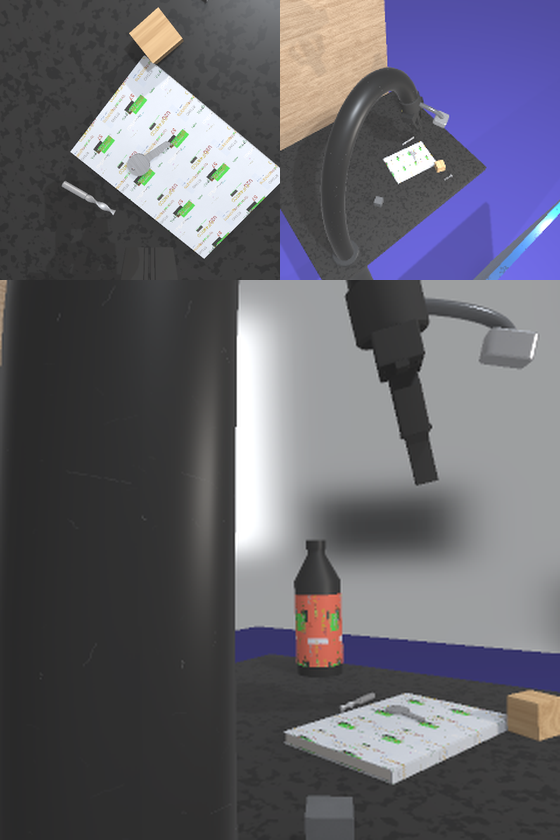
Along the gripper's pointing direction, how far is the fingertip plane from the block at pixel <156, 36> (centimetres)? 22.5
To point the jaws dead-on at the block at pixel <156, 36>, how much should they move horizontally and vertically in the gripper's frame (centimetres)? right 0.6, up 5.1
